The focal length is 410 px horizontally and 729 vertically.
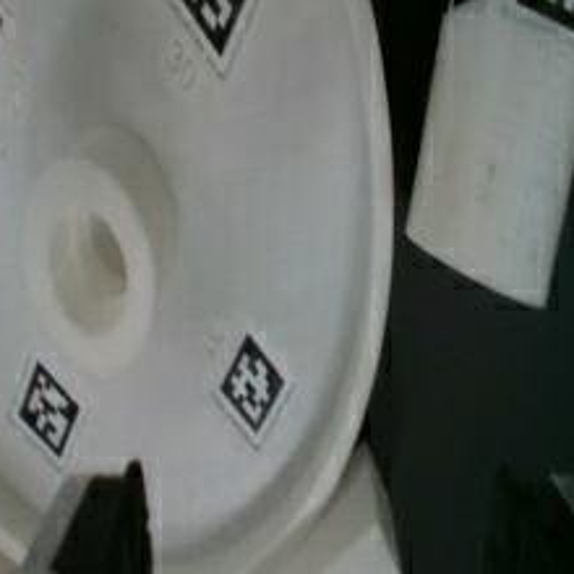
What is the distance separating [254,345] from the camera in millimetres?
170

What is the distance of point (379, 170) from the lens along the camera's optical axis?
0.461 feet

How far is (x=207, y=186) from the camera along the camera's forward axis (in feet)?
0.507

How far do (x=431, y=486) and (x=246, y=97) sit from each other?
12.7cm

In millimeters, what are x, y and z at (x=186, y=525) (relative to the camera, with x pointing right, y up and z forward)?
(-46, -62, 190)

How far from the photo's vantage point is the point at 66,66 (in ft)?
0.479

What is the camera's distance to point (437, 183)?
11.9 cm

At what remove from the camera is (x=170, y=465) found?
186 mm

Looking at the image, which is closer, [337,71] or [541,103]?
[541,103]

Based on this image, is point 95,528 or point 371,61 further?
point 371,61

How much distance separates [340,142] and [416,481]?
97 millimetres

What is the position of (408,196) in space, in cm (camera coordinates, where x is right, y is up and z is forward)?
(4.6, 1.9, 15.5)

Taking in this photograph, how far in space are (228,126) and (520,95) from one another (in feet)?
0.302

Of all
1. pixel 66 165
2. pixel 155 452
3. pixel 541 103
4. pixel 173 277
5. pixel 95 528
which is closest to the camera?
pixel 95 528

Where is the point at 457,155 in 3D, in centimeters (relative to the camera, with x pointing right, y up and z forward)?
(4.7, 2.1, 11.4)

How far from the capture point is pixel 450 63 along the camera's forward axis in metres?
0.116

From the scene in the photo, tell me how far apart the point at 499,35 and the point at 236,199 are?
0.298ft

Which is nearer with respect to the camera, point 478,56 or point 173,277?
point 478,56

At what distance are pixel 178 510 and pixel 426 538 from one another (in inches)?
4.57

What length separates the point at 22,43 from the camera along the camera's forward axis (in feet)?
0.475

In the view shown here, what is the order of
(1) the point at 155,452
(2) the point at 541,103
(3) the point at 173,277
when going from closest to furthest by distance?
(2) the point at 541,103 < (3) the point at 173,277 < (1) the point at 155,452

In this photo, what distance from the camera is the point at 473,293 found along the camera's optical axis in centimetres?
16.5

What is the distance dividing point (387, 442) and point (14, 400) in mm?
163
